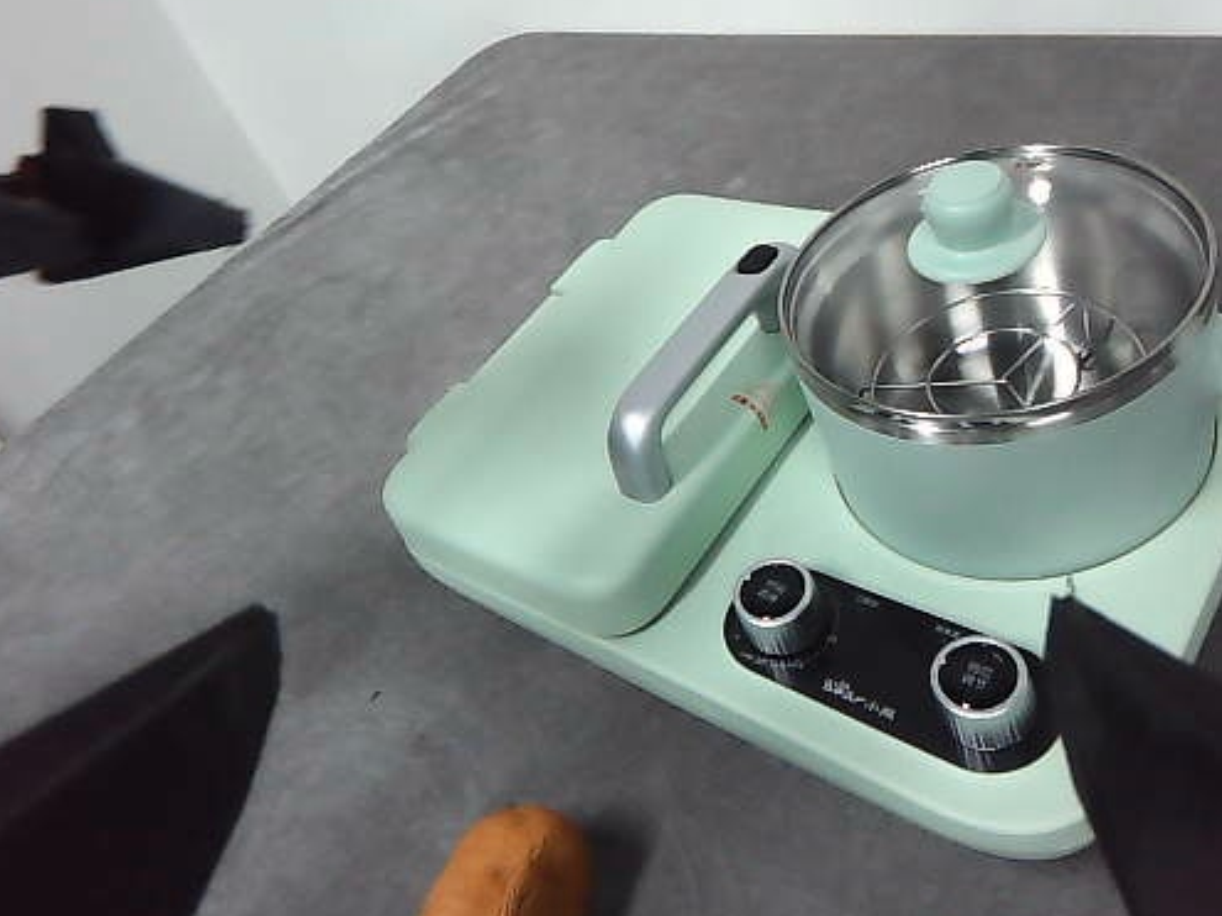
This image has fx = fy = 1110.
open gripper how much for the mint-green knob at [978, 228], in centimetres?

4.4

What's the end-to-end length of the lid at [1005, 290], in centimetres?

15.4

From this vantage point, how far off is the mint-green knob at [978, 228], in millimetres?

396

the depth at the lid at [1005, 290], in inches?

16.5

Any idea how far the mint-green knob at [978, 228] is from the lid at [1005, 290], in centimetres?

3.5

